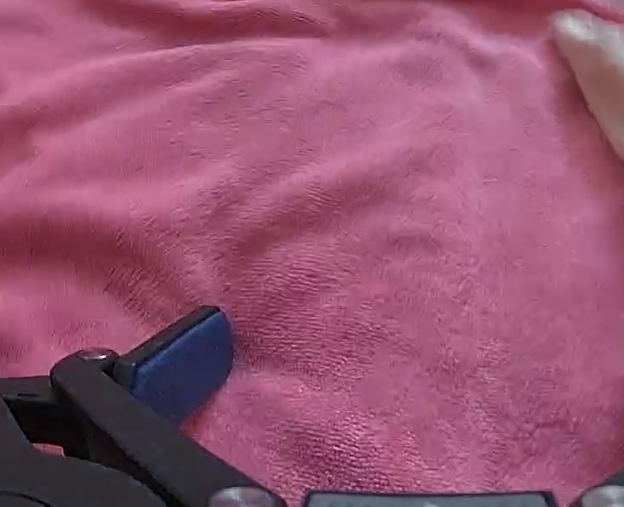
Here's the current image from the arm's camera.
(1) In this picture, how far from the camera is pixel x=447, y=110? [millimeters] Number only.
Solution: 201
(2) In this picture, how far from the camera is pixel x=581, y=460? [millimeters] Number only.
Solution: 140
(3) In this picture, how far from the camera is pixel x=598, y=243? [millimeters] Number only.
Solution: 177
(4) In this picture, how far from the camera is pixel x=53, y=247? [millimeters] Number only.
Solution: 155
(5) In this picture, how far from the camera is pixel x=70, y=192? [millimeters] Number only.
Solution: 162
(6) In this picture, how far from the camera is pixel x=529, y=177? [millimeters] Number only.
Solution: 189
